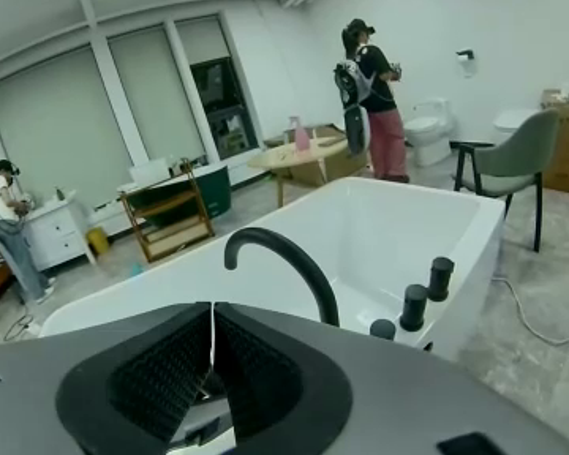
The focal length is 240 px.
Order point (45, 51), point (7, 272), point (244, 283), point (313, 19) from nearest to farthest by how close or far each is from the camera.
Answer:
1. point (244, 283)
2. point (45, 51)
3. point (7, 272)
4. point (313, 19)

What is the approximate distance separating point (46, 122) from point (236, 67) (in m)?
2.611

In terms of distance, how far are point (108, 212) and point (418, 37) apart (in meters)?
4.302

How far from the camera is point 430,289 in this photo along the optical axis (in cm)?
49.4

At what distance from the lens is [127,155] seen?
2393mm

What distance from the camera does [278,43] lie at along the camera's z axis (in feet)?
9.530

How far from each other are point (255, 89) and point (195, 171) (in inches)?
58.87

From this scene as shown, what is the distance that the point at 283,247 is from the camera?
30.3cm

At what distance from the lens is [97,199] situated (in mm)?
2338

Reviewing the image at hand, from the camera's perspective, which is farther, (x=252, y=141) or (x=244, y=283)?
(x=252, y=141)

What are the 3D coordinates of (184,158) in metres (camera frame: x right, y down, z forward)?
(-0.931, -0.639, 2.042)

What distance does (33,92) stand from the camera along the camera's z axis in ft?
4.905

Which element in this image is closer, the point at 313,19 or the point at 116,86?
the point at 116,86

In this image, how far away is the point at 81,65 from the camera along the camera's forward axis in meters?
1.717

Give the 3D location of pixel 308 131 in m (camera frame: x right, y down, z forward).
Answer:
(0.291, -0.999, 2.458)

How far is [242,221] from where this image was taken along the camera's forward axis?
93.26 inches

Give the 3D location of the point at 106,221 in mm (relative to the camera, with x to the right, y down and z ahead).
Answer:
(-2132, 3, 2399)

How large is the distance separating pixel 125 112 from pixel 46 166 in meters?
1.213

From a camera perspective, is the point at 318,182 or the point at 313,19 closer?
the point at 318,182

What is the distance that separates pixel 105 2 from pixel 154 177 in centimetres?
218.1

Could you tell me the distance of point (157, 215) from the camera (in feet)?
7.074

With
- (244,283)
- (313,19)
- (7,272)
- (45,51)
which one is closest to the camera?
(244,283)

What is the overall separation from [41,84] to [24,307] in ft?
8.392
